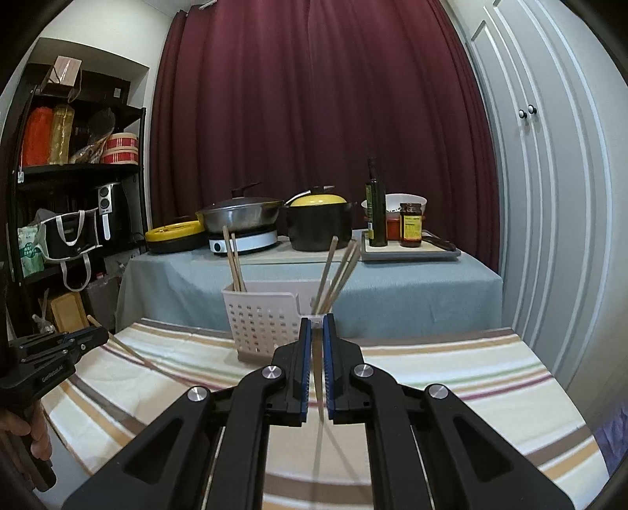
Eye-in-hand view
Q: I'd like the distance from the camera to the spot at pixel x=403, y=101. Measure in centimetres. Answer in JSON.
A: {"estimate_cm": 84.6}
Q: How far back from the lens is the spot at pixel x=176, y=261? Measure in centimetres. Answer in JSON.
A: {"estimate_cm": 73.0}
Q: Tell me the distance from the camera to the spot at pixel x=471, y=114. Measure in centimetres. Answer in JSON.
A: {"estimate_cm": 67.9}
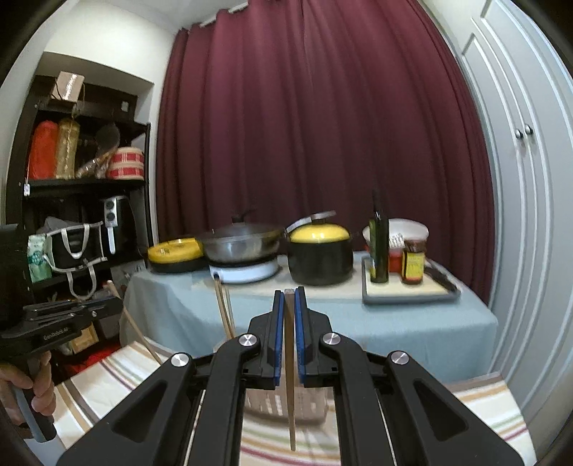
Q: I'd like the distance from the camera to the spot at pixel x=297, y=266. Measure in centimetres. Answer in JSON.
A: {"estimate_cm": 68.5}
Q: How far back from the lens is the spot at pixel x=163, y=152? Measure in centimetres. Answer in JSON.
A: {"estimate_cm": 109.5}
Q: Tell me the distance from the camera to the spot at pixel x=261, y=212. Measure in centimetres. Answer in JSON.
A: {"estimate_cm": 110.7}
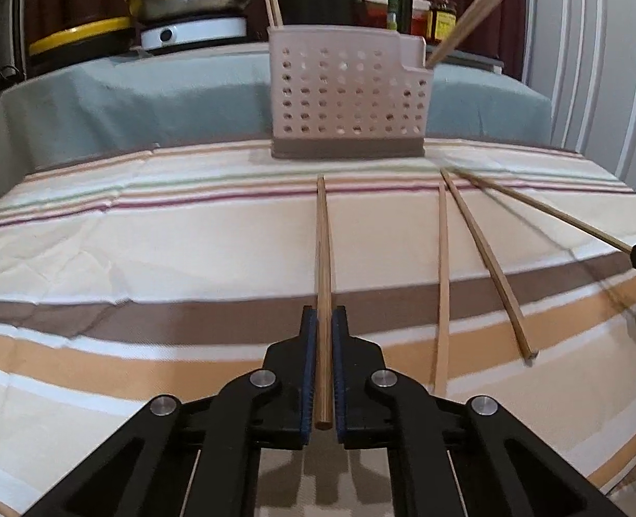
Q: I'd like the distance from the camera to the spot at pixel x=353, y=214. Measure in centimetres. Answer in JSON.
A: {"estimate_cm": 25.0}
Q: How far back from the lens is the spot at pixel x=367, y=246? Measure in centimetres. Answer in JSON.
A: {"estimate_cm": 21.6}
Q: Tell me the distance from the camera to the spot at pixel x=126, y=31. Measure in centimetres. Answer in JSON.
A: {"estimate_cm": 51.1}
